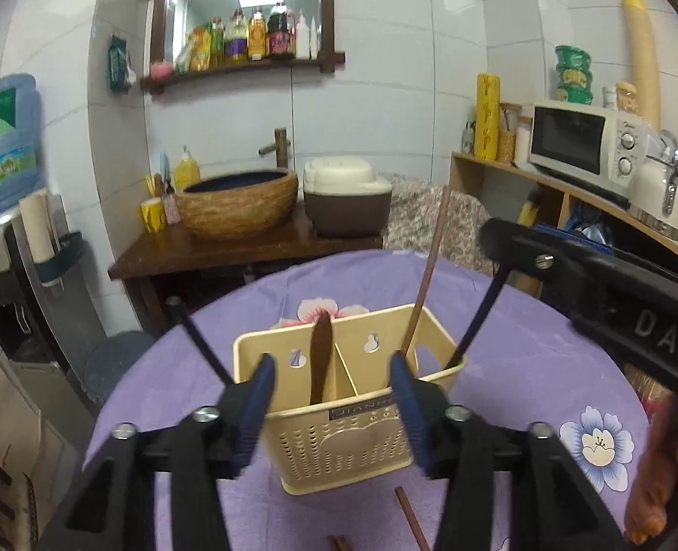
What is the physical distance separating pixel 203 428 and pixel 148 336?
0.92 metres

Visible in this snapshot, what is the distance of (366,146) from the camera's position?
110.7 centimetres

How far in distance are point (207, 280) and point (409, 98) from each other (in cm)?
112.2

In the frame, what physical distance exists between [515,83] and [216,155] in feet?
4.16

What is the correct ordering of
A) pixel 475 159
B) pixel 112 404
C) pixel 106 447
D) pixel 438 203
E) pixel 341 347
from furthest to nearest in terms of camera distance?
pixel 475 159
pixel 438 203
pixel 112 404
pixel 341 347
pixel 106 447

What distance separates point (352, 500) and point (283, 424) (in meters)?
0.15

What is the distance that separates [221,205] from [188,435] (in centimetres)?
70.4

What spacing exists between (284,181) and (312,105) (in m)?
0.46

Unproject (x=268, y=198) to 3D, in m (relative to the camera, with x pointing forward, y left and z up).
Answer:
(0.731, 0.183, 0.203)

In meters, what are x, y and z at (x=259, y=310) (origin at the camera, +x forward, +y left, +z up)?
(0.465, 0.130, -0.058)

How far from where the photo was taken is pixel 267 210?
2.462 ft

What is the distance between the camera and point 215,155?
994mm

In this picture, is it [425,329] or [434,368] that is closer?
[425,329]

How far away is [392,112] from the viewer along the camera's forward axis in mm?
1050

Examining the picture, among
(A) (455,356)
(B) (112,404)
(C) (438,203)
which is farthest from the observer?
(C) (438,203)

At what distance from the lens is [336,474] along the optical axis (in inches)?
8.51

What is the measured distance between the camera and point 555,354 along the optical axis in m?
0.36

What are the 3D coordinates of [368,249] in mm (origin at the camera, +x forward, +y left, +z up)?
(779, -79, 71)

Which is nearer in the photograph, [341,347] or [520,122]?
[341,347]

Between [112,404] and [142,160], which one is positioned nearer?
[112,404]

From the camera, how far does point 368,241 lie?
77.1cm

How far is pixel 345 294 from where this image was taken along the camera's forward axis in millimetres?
509

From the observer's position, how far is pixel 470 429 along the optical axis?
0.217 feet
